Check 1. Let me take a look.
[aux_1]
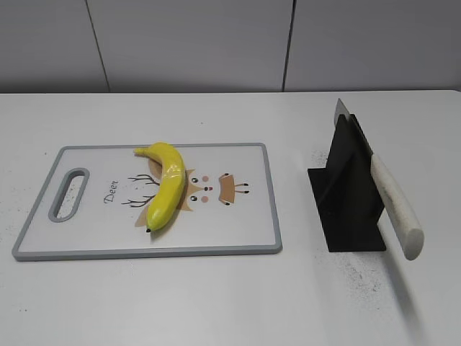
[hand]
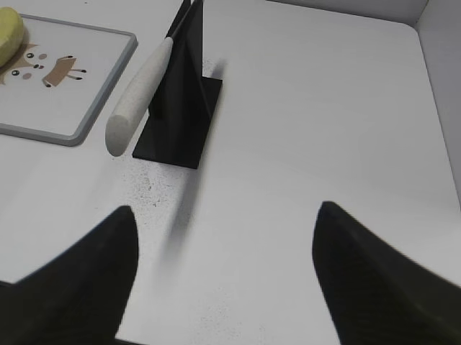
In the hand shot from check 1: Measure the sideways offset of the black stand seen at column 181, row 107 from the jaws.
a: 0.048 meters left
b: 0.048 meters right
a
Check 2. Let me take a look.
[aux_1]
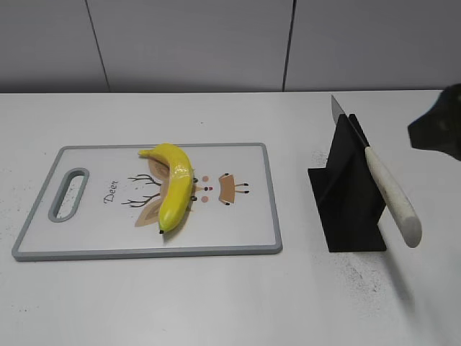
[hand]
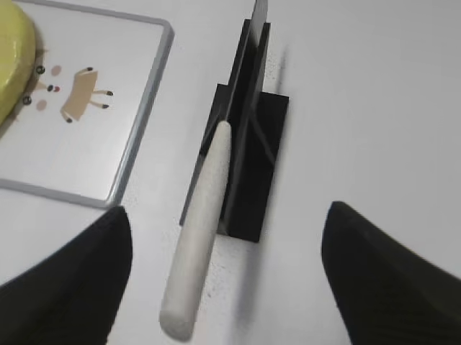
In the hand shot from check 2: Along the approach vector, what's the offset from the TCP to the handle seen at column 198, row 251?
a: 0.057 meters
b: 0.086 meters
a
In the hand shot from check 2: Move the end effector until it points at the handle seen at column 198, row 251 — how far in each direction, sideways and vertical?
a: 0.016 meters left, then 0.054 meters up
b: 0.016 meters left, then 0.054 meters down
b
